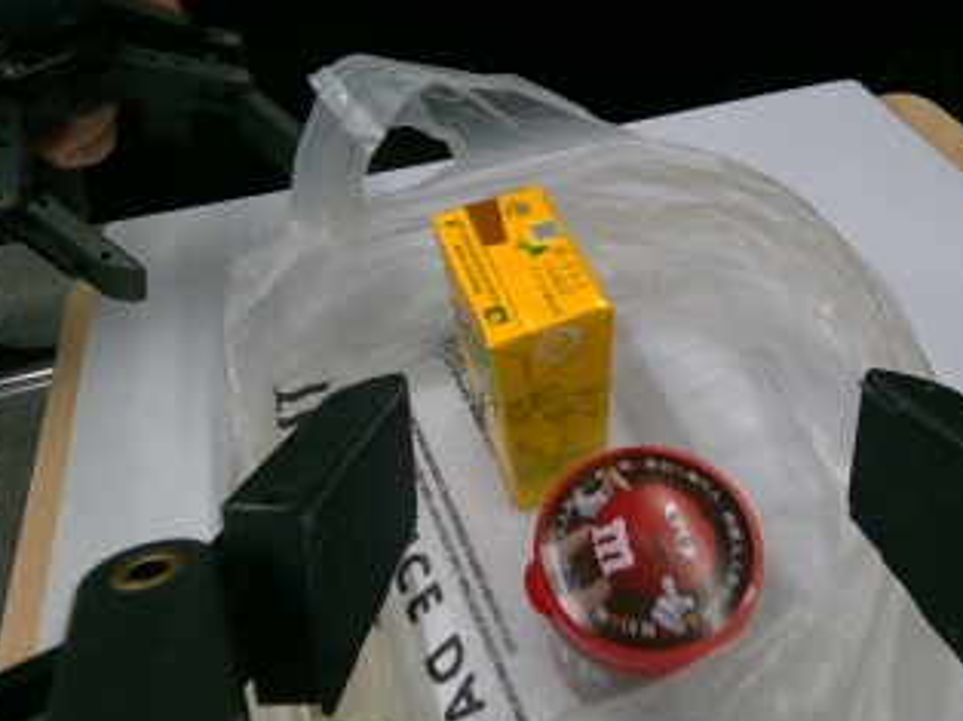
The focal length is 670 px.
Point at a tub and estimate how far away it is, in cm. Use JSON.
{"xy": [645, 559], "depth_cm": 18.1}
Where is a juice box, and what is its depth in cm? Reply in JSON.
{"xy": [529, 335], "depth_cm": 19.4}
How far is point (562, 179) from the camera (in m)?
0.270
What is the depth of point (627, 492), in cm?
19.4
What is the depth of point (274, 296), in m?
0.262
